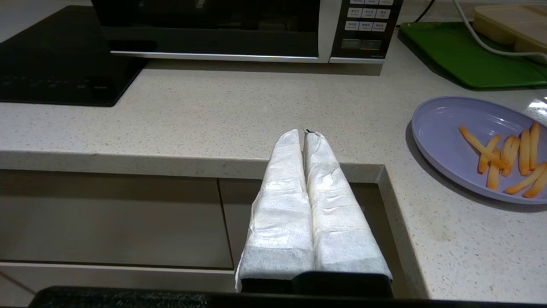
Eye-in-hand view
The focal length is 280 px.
- Which is farther out, the surface at <502, 259> or the surface at <408, 105>?
- My answer is the surface at <408, 105>.
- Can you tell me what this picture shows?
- A gripper with two white-wrapped fingers reaches toward a speckled pale kitchen counter holding a microwave, a black cooktop, a green board and a purple plate of fries.
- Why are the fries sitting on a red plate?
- The plate is purple, not red.
- At what distance from the camera does the surface at <499, 39> appear? (Unit: millimeters)
- It's 589 millimetres away.
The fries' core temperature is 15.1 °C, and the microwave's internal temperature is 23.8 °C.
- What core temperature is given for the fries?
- The fries' core temperature is given as 15.1 °C.
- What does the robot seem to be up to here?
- Perhaps handling food in a kitchen; the task isn't clear.
- The surface at <395, 206> or the surface at <321, 25>: which one is nearer the camera?
- The surface at <395, 206>.
- Which is nearer to us in this shot, the desk at <213, 128> or the surface at <115, 76>?
- Should be the desk at <213, 128>.
